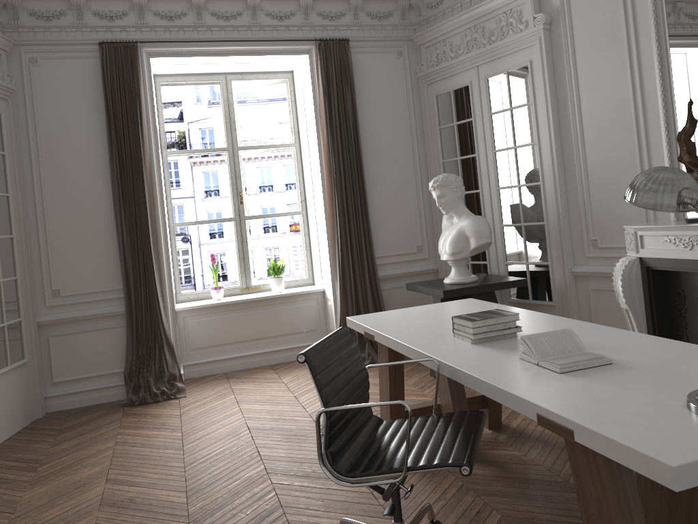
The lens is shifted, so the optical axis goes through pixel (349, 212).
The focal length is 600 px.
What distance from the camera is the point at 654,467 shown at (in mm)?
1426

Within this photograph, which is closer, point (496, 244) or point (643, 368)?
point (643, 368)

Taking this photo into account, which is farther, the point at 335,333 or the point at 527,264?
the point at 527,264

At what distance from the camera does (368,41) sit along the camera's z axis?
608 cm

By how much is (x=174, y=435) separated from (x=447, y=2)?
4457 millimetres

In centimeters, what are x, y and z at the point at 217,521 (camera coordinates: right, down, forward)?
(-63, 148, 289)

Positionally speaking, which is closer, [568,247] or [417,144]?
[568,247]

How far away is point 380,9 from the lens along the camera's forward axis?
6.10 metres

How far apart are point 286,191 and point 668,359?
747cm

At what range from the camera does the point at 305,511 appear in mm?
2898

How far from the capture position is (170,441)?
407cm

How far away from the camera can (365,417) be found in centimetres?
249

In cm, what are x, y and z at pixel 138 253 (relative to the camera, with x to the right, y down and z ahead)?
(-186, 36, 531)

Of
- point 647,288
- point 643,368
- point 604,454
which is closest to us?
point 604,454

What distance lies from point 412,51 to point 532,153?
6.17ft

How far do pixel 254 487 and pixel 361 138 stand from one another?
3.62 metres

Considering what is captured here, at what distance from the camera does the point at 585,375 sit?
2114mm

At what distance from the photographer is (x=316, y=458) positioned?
3.53 meters

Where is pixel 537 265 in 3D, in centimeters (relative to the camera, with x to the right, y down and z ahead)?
(159, 44, 508)

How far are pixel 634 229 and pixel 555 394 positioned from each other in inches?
91.3

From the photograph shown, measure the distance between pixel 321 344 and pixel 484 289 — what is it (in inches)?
107

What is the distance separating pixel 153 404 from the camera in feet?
16.5

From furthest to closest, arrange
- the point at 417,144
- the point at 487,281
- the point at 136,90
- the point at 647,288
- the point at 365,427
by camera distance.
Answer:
the point at 417,144 → the point at 136,90 → the point at 487,281 → the point at 647,288 → the point at 365,427
